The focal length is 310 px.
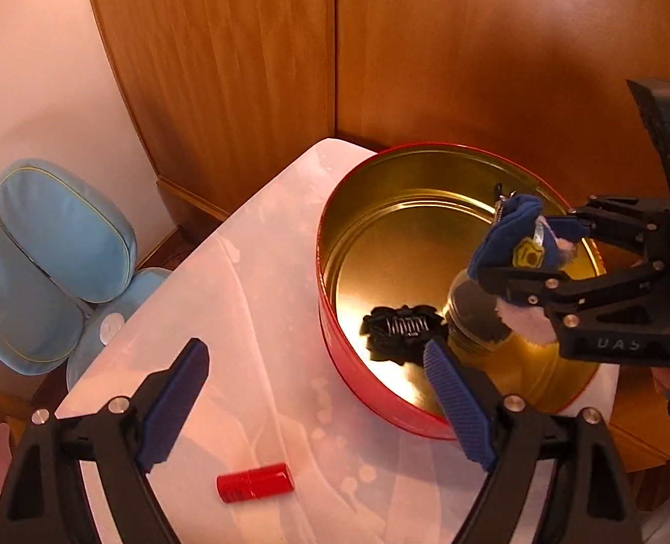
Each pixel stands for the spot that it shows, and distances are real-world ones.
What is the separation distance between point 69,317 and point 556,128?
91.1 centimetres

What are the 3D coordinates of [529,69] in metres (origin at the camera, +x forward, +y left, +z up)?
(0.225, -0.215, 0.213)

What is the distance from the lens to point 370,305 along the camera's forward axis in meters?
0.27

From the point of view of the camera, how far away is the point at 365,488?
191 mm

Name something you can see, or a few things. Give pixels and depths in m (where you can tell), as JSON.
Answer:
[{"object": "light-blue chair", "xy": [44, 264]}, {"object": "white table", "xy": [229, 294], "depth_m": 0.280}, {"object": "wooden wardrobe", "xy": [219, 59], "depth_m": 0.404}, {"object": "red tube", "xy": [255, 482], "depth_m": 0.174}, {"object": "black hair clip", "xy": [401, 334], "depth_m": 0.233}]

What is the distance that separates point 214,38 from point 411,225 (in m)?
0.44

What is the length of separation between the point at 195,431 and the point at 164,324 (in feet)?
0.36

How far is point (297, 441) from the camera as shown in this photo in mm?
212

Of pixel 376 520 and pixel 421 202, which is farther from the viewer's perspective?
pixel 421 202

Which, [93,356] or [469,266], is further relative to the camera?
[93,356]

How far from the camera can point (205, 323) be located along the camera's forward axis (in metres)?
0.26

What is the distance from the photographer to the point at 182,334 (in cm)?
25.6

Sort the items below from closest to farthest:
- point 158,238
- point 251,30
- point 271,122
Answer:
1. point 251,30
2. point 271,122
3. point 158,238

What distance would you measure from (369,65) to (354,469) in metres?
0.44

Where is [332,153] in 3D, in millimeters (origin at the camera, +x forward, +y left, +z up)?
(394, 3, 161)

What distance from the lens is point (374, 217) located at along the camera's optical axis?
1.054 feet

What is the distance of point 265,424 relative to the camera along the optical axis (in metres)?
0.22

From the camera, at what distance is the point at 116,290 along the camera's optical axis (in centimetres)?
58.7
